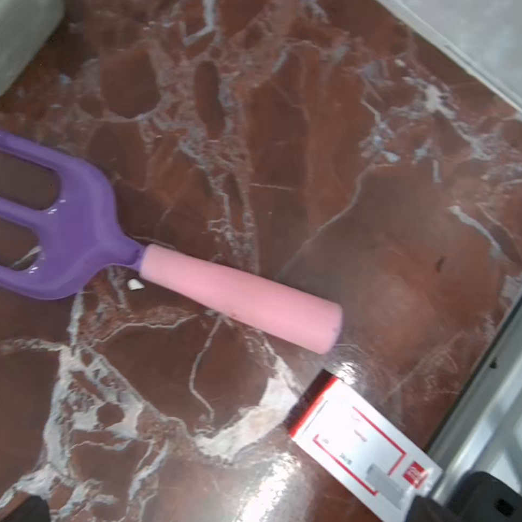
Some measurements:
Question: After mirroring the image left-to-right, on which side of the gripper, left or right, would the staples @ (x=364, y=449) sit?
Answer: Left

Question: Ignoring the half of the frame that the staples @ (x=364, y=449) is in, which half remains to look at, right or left?
Answer: Left

Question: If this picture were rotated 90 degrees clockwise, which of the pink handle @ (x=242, y=299) or the staples @ (x=364, y=449) would be further left?
Answer: The staples

